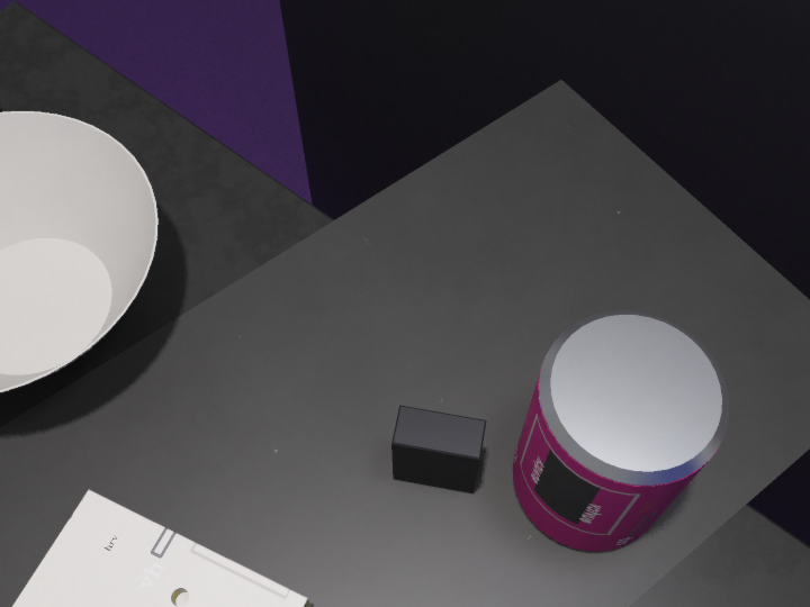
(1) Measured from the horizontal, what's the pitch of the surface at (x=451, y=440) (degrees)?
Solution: 0
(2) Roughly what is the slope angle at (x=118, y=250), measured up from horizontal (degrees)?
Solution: 57
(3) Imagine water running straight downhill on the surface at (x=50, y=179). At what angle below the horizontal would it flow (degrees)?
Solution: 57
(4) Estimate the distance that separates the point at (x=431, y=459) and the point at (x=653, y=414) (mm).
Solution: 108
